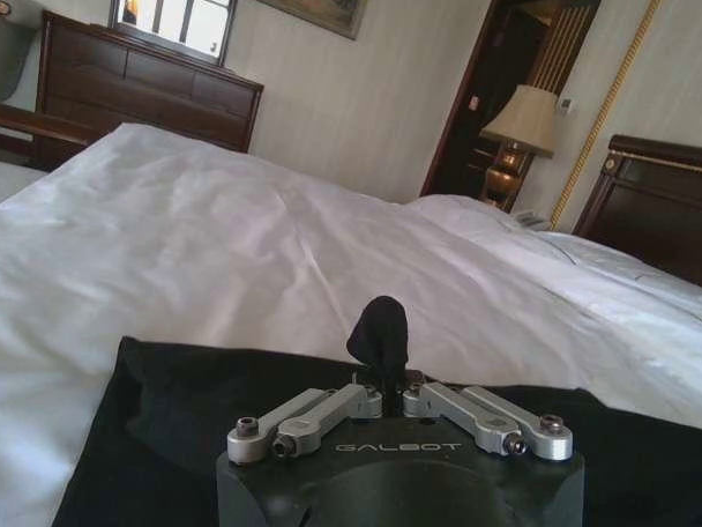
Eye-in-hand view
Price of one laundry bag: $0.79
1. Please verify whether the lens is less than 10 centimeters from the black fabric at 149,443.
no
2. Work out how far pixel 401,49 is from the camera's viewpoint. In cm, please.
348.1
3. How far apart are the black fabric at 149,443 and pixel 89,225 in real space, point to point? In cm, please.
39.4
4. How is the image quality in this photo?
The photo is a little soft and grainy, but the main things in it are easy to make out.
5. Which of pixel 378,143 and pixel 486,242 is at the front, depth-wise?
pixel 486,242
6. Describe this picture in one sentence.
A robot gripper pinches a piece of black cloth lying on a bed with white bedding, in a room with dark wooden furniture and a lamp.
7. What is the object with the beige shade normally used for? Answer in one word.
Lighting
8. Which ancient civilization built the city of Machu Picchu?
Machu Picchu was built by the Inca.
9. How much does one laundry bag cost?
One laundry bag costs $0.79.
